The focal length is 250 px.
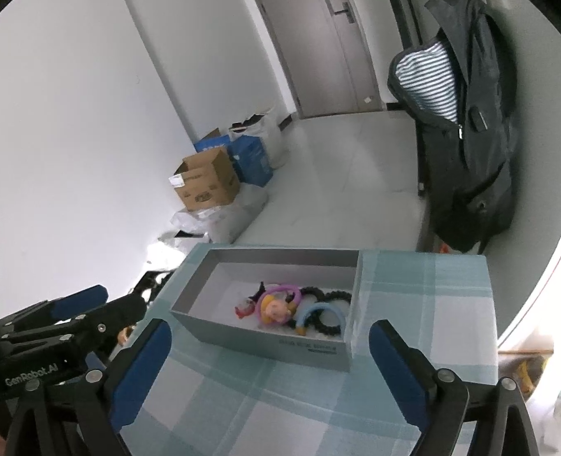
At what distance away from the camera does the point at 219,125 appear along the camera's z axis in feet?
4.989

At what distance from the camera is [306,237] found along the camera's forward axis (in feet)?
3.319

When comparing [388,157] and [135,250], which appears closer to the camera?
[135,250]

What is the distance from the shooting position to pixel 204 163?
1.159 meters

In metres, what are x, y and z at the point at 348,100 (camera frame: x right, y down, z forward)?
(0.641, -1.212, 2.127)

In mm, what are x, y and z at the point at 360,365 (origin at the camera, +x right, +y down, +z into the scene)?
(73, 122, 196)

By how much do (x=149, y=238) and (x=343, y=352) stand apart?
44.37 inches

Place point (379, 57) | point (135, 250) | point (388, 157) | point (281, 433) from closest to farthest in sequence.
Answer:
point (281, 433)
point (135, 250)
point (388, 157)
point (379, 57)

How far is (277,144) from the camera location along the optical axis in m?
1.583

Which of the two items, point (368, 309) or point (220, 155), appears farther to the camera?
point (220, 155)

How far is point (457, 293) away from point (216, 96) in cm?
167.4

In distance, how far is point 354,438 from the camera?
144 mm

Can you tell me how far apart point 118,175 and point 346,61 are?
204.1 cm

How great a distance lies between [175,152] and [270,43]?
1589 mm

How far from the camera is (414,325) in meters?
0.207

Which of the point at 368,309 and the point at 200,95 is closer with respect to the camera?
the point at 368,309

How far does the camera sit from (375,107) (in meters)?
2.062

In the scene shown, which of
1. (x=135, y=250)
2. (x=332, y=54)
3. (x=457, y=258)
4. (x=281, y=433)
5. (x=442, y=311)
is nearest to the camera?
(x=281, y=433)

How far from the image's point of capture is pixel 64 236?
71.4 centimetres

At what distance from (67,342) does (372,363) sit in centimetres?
22.7

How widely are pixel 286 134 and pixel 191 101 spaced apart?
1035 mm

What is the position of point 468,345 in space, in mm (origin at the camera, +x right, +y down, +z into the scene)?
(174, 102, 165)

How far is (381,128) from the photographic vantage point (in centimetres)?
170.5
